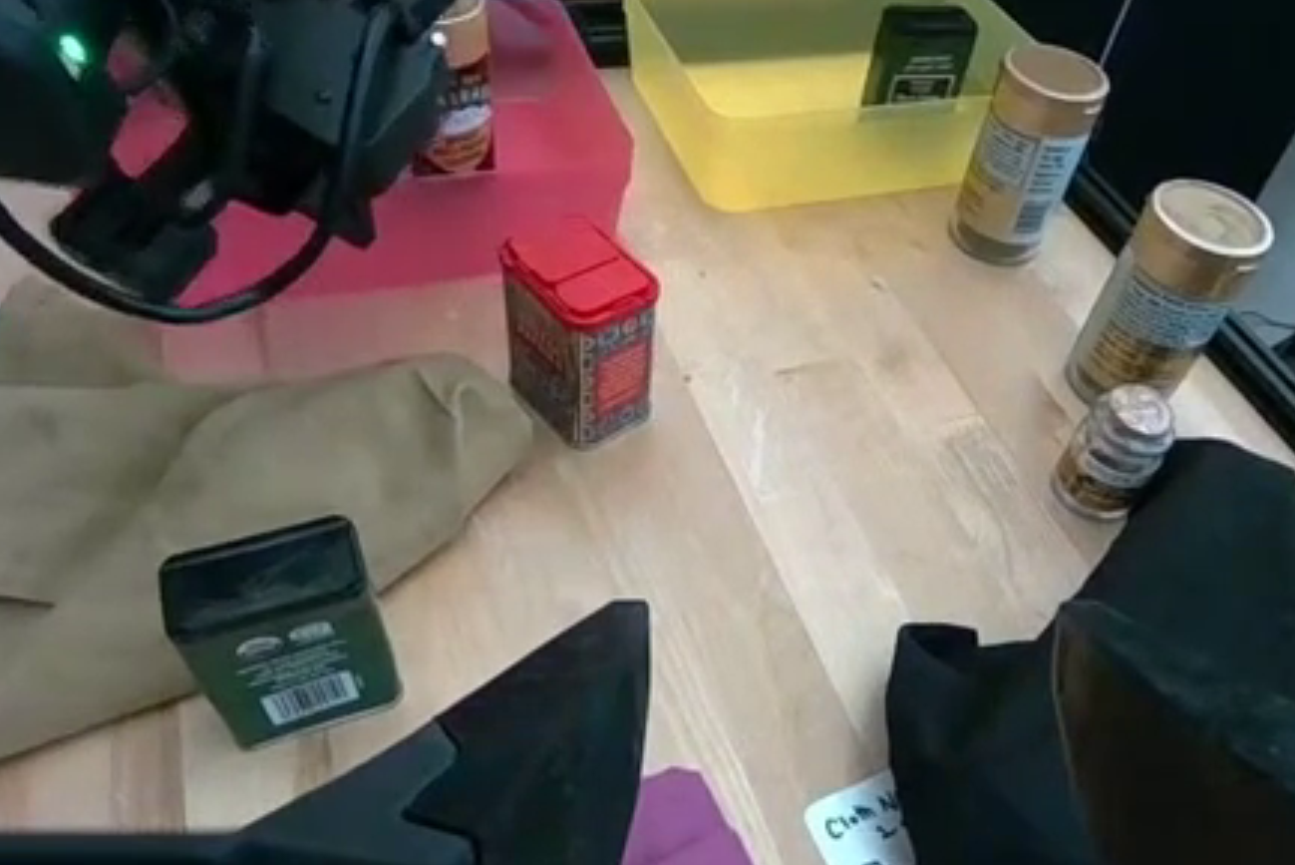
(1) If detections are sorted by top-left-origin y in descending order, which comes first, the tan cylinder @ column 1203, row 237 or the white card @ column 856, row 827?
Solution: The white card
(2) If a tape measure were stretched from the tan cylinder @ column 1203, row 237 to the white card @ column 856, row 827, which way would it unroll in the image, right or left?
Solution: Left
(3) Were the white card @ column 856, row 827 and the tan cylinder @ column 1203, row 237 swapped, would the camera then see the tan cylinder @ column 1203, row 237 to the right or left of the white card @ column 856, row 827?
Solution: Left
